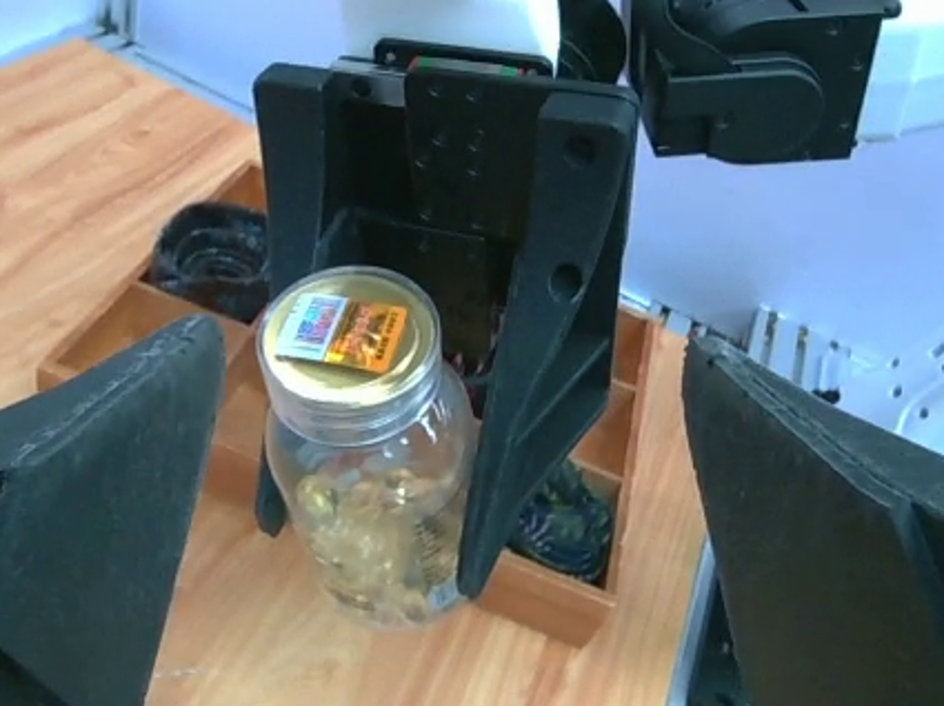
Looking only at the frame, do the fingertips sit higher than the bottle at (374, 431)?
Yes.
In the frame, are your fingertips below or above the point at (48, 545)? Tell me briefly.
In the frame, the fingertips are above the point at (48, 545).
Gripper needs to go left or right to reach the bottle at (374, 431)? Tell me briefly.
Aligning the TCP with the bottle at (374, 431) requires a shift to the left.
